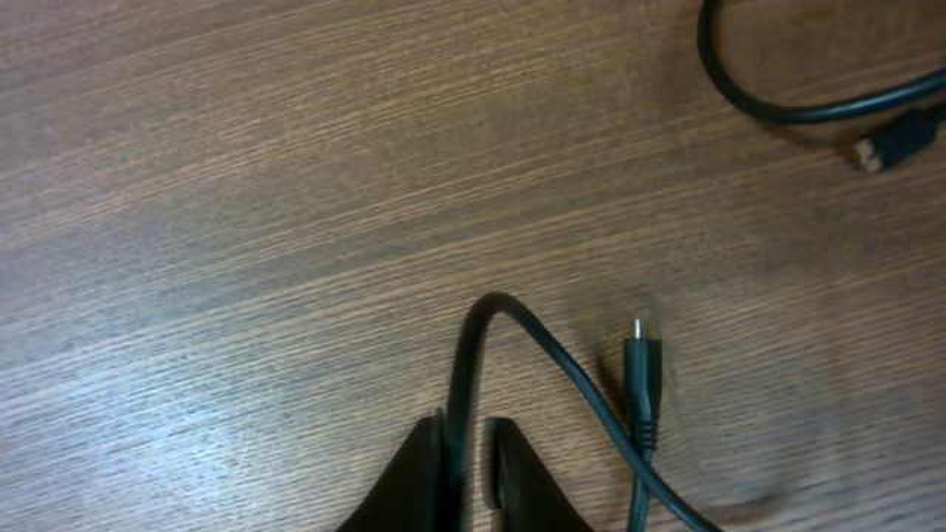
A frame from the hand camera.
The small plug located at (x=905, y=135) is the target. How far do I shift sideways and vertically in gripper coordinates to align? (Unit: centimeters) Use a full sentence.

The sideways and vertical offset from the gripper's axis to the small plug located at (x=905, y=135) is 16.5 cm right and 4.1 cm up.

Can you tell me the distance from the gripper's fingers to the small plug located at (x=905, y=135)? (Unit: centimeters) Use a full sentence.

The separation between the fingertips and the small plug located at (x=905, y=135) measures 20.4 cm.

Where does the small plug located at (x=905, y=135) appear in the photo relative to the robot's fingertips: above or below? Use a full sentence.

In the photo, the small plug located at (x=905, y=135) is above the robot's fingertips.

